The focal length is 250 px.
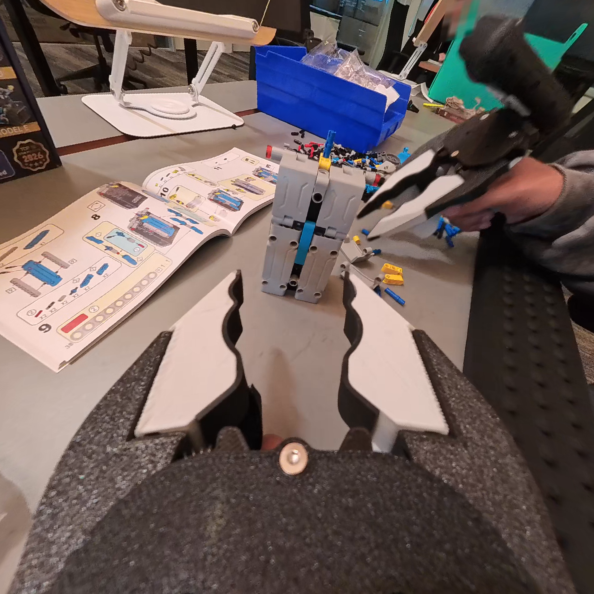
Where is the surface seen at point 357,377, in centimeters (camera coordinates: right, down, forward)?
(1.8, 2.4, 7.4)

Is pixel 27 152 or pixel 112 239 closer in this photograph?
pixel 112 239

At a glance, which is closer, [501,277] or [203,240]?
[203,240]

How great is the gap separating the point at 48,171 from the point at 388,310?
1.277 feet

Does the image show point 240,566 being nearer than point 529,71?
Yes

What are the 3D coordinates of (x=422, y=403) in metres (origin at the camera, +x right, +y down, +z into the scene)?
(0.033, 0.028, 0.067)

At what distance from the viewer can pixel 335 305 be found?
240 mm

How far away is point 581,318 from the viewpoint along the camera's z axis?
13.31 inches

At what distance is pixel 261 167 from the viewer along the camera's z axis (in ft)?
1.239

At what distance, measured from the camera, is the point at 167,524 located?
0.140ft

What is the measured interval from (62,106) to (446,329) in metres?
0.614

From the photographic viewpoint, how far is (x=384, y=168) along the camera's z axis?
0.460m

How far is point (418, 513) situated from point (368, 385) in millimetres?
30

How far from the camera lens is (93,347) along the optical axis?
0.171 meters

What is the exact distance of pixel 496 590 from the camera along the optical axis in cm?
3.7

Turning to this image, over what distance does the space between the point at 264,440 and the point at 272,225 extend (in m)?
0.144

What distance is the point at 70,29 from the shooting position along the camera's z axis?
1.653 meters

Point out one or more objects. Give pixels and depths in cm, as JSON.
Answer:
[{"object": "blue bin", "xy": [321, 93], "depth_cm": 46.7}, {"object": "grey brick model", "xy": [310, 225], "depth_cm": 17.7}, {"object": "open instruction booklet", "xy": [112, 241], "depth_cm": 22.0}]
